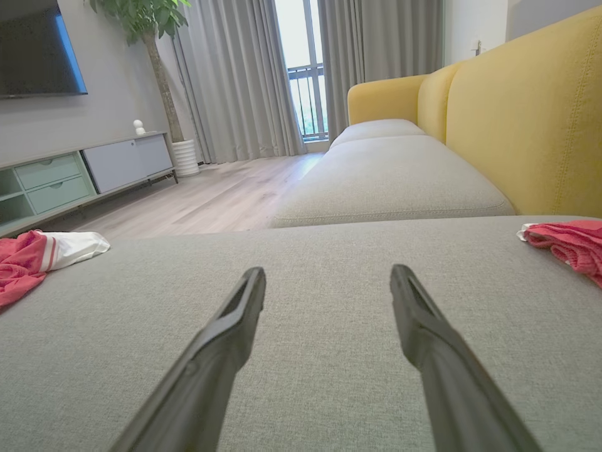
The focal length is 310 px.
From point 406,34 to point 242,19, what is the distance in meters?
1.79

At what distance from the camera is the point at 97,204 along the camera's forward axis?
9.199ft

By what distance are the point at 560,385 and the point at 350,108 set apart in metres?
2.90

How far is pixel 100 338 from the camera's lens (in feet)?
1.02

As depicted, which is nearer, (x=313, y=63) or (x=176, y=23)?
(x=176, y=23)

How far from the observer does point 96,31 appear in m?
2.87

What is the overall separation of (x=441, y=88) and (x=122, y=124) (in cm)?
284.3

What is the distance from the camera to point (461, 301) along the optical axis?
0.27 m

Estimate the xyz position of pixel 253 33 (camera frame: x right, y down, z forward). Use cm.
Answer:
(-52.3, -214.3, 363.4)

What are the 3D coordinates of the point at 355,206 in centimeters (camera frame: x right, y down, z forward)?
(12.2, -4.3, 68.4)

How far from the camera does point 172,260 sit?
455 mm

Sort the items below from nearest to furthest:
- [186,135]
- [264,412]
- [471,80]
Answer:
[264,412]
[471,80]
[186,135]

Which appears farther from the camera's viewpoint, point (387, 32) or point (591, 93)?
point (387, 32)

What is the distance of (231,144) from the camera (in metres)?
4.14

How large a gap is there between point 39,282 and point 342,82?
3637mm

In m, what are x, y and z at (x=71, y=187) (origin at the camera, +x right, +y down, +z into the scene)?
(-1.538, -0.256, 2.175)

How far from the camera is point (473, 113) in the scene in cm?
102.2

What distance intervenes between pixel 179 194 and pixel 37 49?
1.35m

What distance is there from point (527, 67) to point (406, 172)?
0.33 metres

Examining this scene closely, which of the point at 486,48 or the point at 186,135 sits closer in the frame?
the point at 486,48

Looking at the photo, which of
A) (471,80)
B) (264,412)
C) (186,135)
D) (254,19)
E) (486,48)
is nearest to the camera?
(264,412)

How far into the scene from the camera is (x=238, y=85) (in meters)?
3.86

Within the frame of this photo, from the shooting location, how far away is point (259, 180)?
9.280 feet
